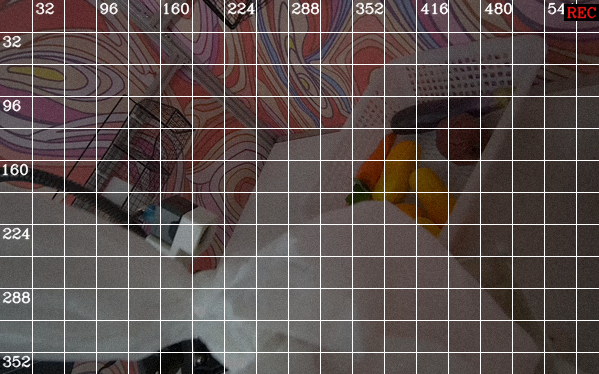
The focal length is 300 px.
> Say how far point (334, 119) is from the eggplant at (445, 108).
I get 33 cm.
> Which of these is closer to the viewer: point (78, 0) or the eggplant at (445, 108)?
It looks like the eggplant at (445, 108) is nearer.
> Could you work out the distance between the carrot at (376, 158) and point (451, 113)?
About 14 cm apart.
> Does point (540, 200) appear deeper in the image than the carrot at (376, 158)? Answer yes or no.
no
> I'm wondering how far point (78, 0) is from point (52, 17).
That's roughly 8 cm.
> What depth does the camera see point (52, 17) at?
63 cm from the camera.
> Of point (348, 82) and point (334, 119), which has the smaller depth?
Pretty sure it's point (348, 82).
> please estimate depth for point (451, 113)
Depth: 54 cm.
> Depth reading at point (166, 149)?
The depth is 79 cm.
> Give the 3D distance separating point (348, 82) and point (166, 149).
Somewhere around 49 cm.
